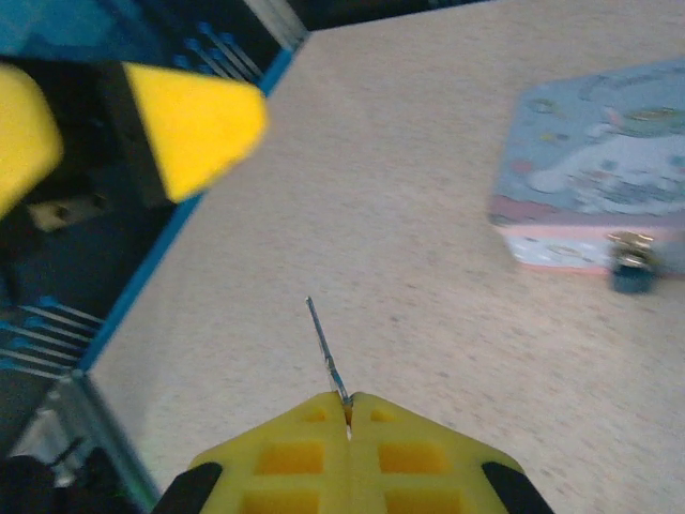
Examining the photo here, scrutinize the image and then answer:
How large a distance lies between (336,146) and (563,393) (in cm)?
40.7

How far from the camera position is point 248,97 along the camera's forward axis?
16.1 cm

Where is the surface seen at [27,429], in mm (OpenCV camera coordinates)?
(-523, 278, 684)

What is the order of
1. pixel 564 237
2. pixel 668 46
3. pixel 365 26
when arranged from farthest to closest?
pixel 365 26 → pixel 668 46 → pixel 564 237

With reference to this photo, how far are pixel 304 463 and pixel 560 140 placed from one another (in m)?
0.297

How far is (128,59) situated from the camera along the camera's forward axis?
65.6cm

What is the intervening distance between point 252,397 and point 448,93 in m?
0.411

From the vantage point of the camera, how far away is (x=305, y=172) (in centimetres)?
57.8

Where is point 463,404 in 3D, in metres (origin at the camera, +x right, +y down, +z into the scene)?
(0.093, 0.110, 0.322)

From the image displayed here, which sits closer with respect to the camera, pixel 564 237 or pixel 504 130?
pixel 564 237

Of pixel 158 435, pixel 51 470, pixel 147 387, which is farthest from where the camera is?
pixel 147 387

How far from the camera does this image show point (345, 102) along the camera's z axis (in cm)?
60.5

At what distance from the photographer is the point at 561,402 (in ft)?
0.941

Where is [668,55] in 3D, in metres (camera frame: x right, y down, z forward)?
(0.282, -0.179, 0.361)

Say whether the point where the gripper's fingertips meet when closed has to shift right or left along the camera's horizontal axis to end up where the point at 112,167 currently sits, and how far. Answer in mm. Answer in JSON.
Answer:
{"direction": "left", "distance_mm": 104}

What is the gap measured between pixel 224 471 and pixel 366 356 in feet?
1.098

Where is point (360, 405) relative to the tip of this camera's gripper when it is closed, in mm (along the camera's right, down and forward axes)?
(2, -6, -9)

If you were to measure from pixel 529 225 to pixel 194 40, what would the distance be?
68.3 cm

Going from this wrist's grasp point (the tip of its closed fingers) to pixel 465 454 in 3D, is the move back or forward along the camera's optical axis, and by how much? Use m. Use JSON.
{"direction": "back", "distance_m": 0.027}

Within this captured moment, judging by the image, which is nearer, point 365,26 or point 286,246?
point 286,246

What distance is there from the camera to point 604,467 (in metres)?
0.258

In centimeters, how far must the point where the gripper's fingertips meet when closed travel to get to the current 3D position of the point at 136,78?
15.8

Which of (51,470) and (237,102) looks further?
(51,470)

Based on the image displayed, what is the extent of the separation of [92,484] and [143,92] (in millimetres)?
537

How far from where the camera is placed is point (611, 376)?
0.278 m

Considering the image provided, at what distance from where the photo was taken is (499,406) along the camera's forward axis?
0.308m

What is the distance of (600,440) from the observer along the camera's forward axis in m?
0.265
